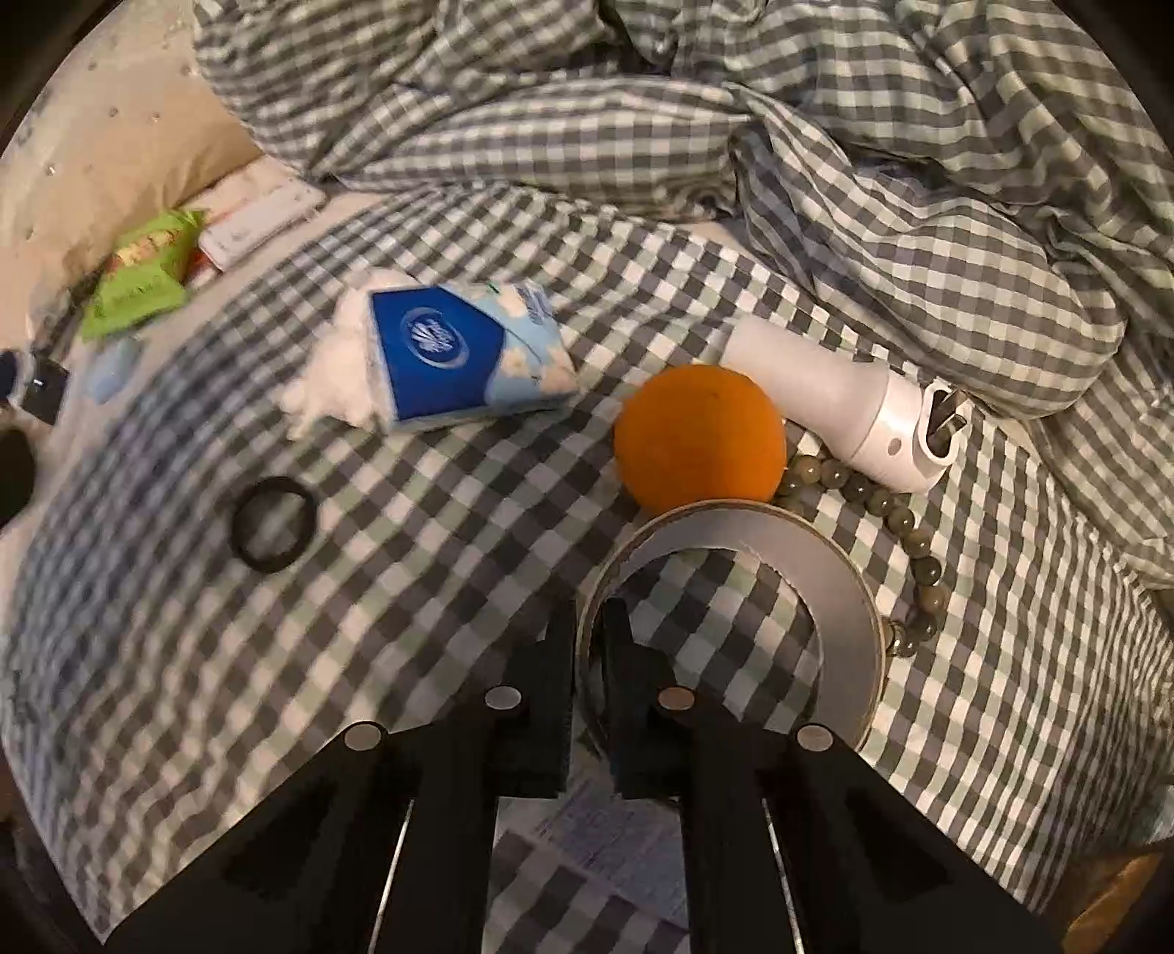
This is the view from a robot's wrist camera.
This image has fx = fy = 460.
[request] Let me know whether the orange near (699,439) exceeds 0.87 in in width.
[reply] Yes
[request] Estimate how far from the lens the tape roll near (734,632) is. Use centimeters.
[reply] 13.2 cm
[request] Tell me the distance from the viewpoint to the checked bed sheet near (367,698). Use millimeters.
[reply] 116 mm
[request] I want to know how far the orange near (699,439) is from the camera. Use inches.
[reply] 5.1 in
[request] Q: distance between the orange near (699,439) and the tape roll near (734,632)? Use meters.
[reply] 0.061 m
